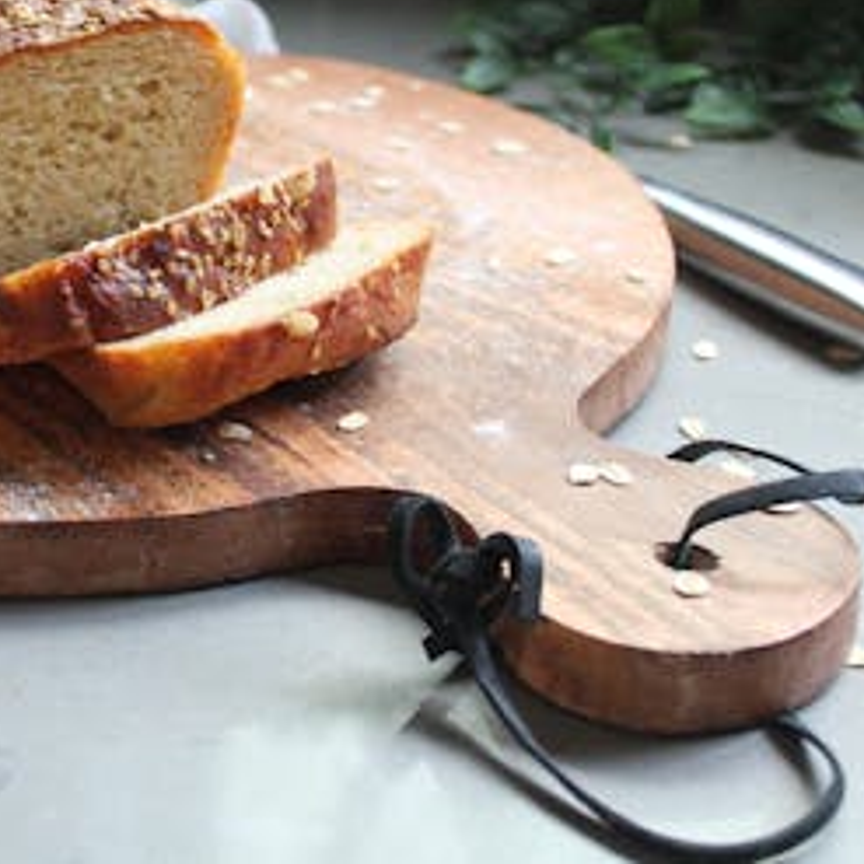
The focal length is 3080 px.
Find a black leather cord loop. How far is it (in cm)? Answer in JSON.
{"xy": [515, 592], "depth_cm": 66.1}
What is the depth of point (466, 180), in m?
0.87
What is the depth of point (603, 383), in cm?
75.7
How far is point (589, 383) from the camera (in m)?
0.75
